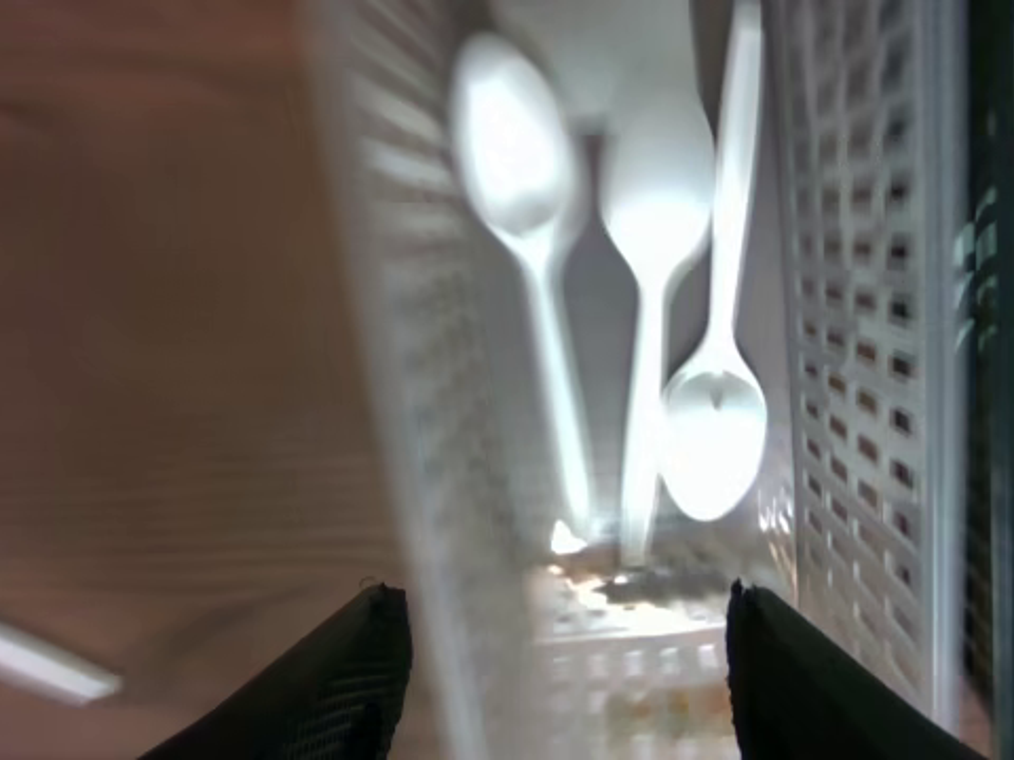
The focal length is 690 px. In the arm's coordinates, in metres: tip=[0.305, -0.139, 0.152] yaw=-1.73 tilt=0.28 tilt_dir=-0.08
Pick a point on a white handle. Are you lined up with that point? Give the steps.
White handle: pixel (649, 345)
Going straight down, the gripper lands at: (566, 396)
Gap right in the image ~ 0.029 m
Gap up in the image ~ 0.019 m
Image right, in the arm's axes = (cos(yaw), sin(yaw)) = (cos(-1.73), sin(-1.73)) = (-0.159, -0.987)
Image up, in the arm's axes = (-sin(yaw), cos(yaw)) = (0.987, -0.159)
Move = gap right * image right + gap up * image up = 0.029 * (-0.159, -0.987) + 0.019 * (0.987, -0.159) = (0.014, -0.032) m
Goal = tip + move = (0.305, -0.139) + (0.014, -0.032) = (0.319, -0.171) m
Distance to move = sqrt(0.014**2 + (-0.032)**2) = 0.035 m
Lined up (within 0.02 m)? 0.035 >= 0.02, so no
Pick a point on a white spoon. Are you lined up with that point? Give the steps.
White spoon: pixel (522, 176)
Going straight down, the gripper lands at: (566, 396)
Gap right in the image ~ -0.016 m
Gap up in the image ~ 0.077 m
Image right, in the arm's axes = (cos(yaw), sin(yaw)) = (cos(-1.73), sin(-1.73)) = (-0.159, -0.987)
Image up, in the arm's axes = (-sin(yaw), cos(yaw)) = (0.987, -0.159)
Move = gap right * image right + gap up * image up = -0.016 * (-0.159, -0.987) + 0.077 * (0.987, -0.159) = (0.079, 0.004) m
Goal = tip + move = (0.305, -0.139) + (0.079, 0.004) = (0.384, -0.135) m
Distance to move = sqrt(0.079**2 + 0.004**2) = 0.079 m
Lined up (within 0.02 m)? 0.079 >= 0.02, so no
